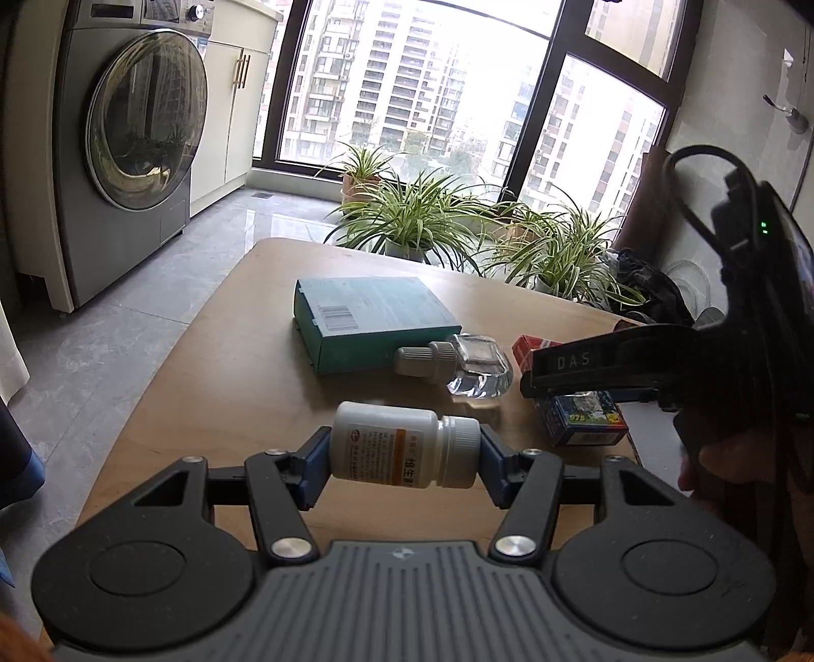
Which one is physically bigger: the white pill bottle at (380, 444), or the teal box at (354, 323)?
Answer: teal box
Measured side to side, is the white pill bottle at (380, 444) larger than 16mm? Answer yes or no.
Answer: Yes.
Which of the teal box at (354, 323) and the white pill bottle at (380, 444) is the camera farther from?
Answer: teal box
